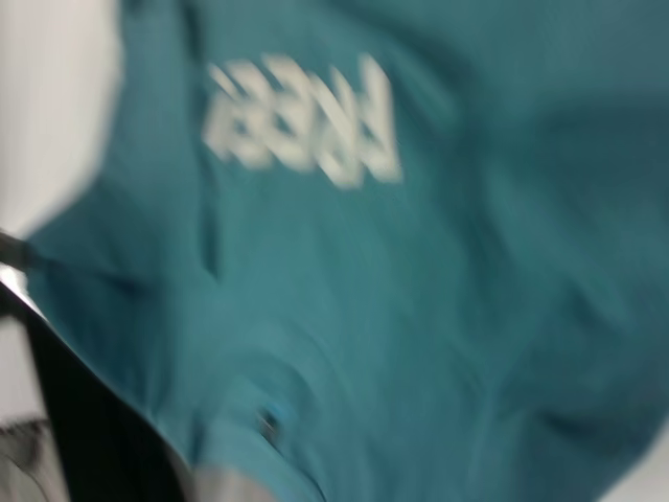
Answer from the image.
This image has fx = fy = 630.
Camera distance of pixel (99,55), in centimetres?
Approximately 59.4 centimetres.
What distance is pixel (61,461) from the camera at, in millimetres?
Approximately 752 millimetres.
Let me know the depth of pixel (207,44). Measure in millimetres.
Approximately 425 millimetres.
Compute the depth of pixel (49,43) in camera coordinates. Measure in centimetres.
Approximately 69.8 centimetres.
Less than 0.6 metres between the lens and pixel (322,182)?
Yes.
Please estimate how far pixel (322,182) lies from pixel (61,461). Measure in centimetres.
Approximately 58.7 centimetres.
